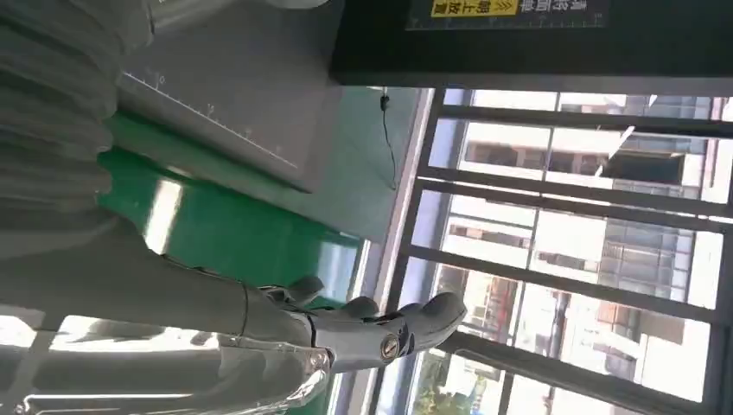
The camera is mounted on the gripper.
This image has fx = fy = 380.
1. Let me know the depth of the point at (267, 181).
Around 17.5 inches
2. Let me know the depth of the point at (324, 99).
Around 18.8 inches
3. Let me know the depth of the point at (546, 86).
Around 14.9 inches
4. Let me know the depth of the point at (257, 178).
Around 16.9 inches
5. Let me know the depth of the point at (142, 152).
Around 12.2 inches
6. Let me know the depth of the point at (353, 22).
Around 18.1 inches
